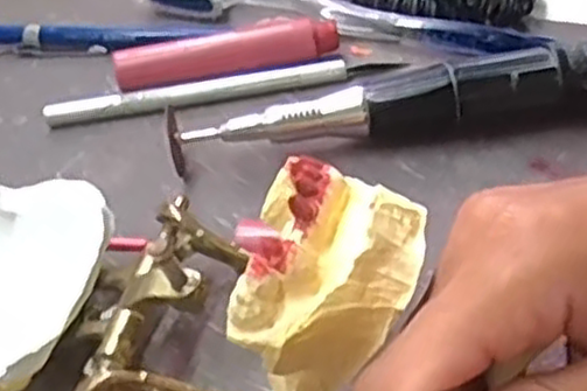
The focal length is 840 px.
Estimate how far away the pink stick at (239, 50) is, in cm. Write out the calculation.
Edge pixels: (114, 71), (338, 33)
True size ≈ 9.0 cm
Size in the image = √((338 - 114)² + (71 - 33)²) = 227 px
Distance from the camera = focal length × true size / size in the image = 840 × 9.0 / 227 = 33.3 cm
